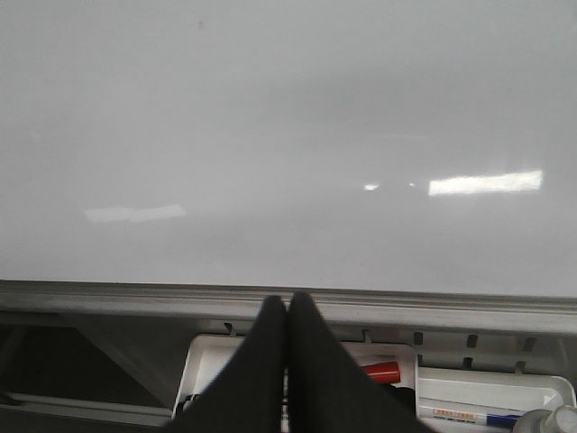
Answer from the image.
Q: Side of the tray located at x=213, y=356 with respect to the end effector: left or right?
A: left
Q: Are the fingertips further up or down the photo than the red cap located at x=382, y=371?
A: up
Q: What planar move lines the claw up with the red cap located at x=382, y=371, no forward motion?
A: right by 0.077 m, then down by 0.184 m
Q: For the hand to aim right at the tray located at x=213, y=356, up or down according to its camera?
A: down
